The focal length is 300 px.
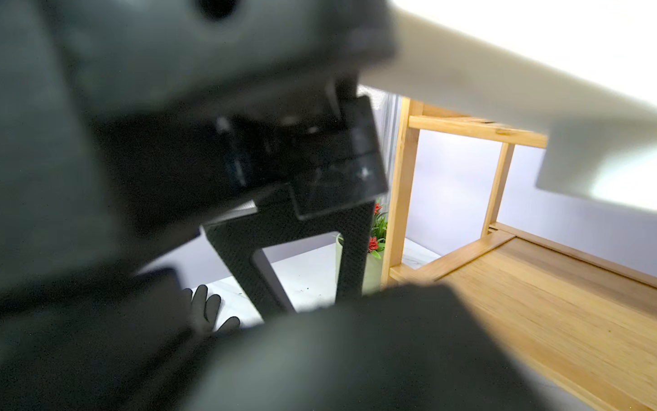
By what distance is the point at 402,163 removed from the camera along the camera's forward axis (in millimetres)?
275

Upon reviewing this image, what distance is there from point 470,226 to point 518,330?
0.470 m

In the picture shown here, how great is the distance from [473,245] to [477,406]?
0.376 m

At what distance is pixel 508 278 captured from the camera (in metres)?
0.311

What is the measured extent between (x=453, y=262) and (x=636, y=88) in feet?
1.000

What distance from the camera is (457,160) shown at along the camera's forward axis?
2.248ft

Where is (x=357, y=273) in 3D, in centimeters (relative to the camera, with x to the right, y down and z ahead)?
(1.1, 2.4, 11.4)

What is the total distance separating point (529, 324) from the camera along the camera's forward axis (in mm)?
248

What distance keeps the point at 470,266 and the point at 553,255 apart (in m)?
0.117

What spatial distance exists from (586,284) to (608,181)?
1.112 feet

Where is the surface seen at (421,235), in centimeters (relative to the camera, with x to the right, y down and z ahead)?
(24.5, 7.5, 79.1)

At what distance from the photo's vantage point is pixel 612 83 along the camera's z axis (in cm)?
4.7

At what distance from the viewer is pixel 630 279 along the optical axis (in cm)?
31.5

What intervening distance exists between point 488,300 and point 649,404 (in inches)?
4.42

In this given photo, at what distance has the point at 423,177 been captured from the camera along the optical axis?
763 mm

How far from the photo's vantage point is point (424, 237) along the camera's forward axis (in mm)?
784

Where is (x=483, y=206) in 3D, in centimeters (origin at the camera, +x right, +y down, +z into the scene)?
(33.3, 0.3, 64.7)

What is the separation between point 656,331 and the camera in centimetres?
24.7
